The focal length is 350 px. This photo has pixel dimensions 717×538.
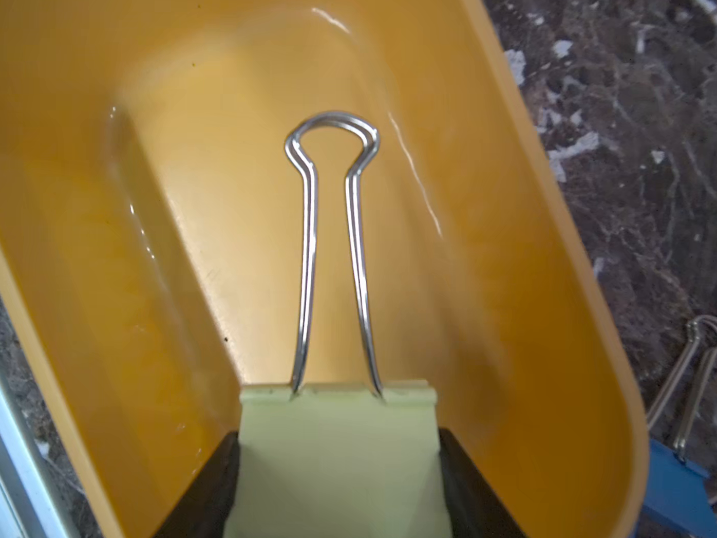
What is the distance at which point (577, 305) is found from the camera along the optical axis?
0.388 ft

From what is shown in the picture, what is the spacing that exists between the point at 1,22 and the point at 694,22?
30.4cm

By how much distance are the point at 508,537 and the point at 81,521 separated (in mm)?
198

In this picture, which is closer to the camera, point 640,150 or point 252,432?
point 252,432

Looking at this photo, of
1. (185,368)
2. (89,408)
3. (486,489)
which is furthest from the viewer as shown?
(185,368)

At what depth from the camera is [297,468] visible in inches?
3.23

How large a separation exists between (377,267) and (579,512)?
0.11 m

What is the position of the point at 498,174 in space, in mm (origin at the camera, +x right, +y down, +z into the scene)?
(49, -31, 125)

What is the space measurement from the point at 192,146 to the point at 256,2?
0.220 ft

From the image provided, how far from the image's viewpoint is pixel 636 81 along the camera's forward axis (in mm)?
185

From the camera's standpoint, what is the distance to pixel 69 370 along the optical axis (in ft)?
0.33

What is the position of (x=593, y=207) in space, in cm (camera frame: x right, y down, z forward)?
(11.8, -3.0, 18.4)

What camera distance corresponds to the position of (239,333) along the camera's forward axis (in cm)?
16.2

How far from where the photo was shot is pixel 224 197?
0.16 metres

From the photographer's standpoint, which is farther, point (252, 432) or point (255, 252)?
point (255, 252)

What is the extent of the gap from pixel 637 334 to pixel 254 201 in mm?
202

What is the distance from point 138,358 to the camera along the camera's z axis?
131mm

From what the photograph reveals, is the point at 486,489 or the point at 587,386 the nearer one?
the point at 486,489

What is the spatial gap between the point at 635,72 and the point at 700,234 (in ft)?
0.28

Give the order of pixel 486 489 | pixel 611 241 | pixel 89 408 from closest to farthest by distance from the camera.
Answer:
1. pixel 486 489
2. pixel 89 408
3. pixel 611 241

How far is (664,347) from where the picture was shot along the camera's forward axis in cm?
19.1

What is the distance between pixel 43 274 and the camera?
0.10 m

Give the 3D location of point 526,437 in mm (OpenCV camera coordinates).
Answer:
(72, 68, 160)
